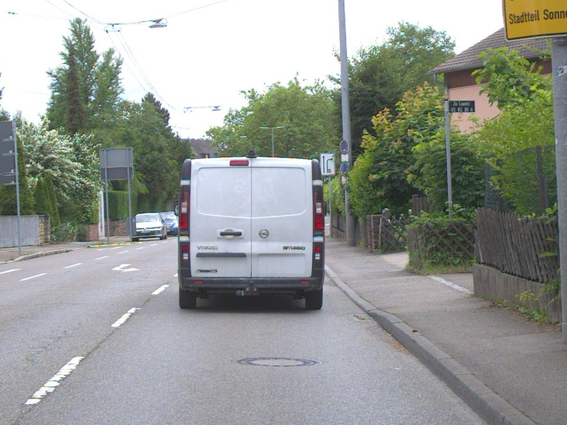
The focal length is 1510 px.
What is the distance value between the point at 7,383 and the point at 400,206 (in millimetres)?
29406

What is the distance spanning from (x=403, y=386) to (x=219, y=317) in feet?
21.3

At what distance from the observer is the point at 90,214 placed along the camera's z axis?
6970 centimetres

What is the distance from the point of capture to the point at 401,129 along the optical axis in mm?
40706

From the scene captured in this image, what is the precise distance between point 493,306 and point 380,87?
28.2 metres

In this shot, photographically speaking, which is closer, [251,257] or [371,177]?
[251,257]

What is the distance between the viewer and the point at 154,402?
1061 cm

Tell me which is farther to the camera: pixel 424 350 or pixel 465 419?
pixel 424 350

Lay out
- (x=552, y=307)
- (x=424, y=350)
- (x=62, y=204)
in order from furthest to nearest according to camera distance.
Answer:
(x=62, y=204) → (x=552, y=307) → (x=424, y=350)

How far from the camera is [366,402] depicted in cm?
1071

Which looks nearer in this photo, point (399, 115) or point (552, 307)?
point (552, 307)

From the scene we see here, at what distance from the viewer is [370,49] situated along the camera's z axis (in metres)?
46.0

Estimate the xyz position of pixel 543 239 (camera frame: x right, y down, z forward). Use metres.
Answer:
(2.66, 0.28, 15.51)

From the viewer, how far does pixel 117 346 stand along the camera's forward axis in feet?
47.1

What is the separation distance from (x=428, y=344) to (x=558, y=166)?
2.63 metres

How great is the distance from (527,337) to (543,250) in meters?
2.10

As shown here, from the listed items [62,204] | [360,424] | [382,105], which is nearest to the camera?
[360,424]

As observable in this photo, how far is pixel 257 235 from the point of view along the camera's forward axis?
59.5 feet

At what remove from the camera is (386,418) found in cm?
1006

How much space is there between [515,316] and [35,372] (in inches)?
226

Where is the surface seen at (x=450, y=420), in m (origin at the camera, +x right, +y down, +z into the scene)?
(1.10, 1.35, 9.92)

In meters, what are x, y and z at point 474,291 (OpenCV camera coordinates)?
(2.61, 1.07, 20.71)

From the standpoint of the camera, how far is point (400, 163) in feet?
132
